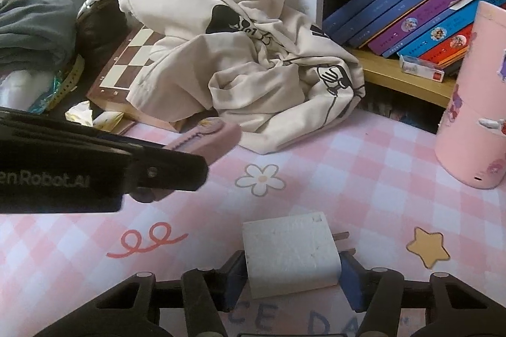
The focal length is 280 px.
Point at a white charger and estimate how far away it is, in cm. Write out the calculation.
Pixel: (291, 254)
Opposite edges: (246, 261), (336, 248)
Span in the image = sqrt((336 - 246)**2 + (261 - 248)**2) = 91 px
True span ~ 4.5 cm
Depth = focal length * true span / span in the image = 280 * 4.5 / 91 = 13.8 cm
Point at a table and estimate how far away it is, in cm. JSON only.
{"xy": [375, 181], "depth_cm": 23.3}
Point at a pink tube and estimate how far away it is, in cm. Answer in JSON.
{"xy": [495, 102], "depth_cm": 17.3}
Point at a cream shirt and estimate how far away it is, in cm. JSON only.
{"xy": [244, 53], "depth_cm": 23.9}
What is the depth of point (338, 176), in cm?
23.5
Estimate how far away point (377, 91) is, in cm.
32.3
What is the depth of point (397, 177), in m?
0.236
